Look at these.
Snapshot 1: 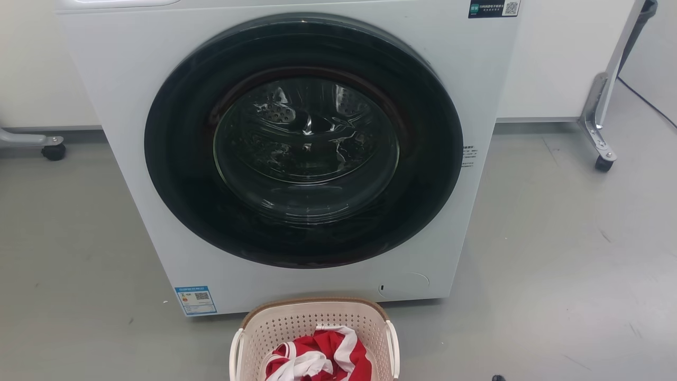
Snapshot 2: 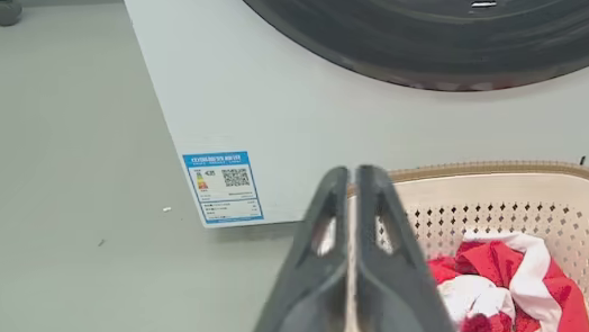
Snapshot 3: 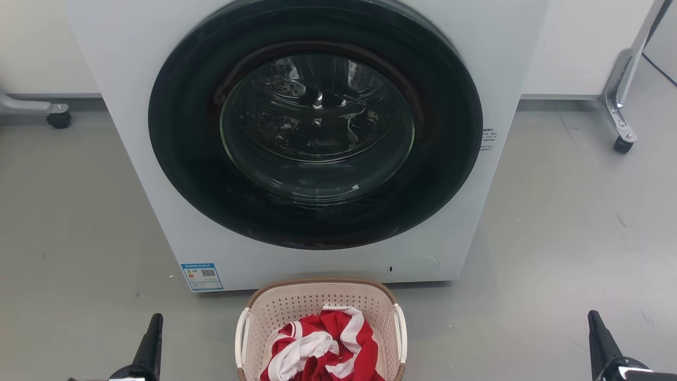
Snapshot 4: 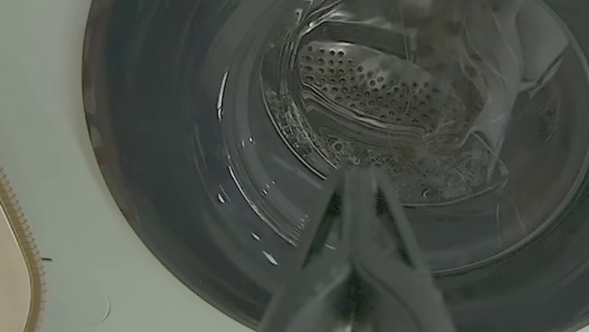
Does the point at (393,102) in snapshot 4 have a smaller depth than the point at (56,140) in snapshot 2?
yes
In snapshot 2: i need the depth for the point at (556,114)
0.544 m
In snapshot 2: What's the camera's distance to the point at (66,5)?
1.363 m
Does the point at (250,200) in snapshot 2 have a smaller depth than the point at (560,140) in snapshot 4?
no
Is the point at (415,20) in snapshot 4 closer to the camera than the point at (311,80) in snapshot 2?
yes
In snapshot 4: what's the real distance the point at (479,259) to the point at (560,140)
0.140 m
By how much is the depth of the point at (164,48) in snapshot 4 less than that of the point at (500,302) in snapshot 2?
0.063 m
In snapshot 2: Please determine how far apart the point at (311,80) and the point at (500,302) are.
0.275 m
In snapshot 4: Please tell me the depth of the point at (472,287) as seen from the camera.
0.505 m
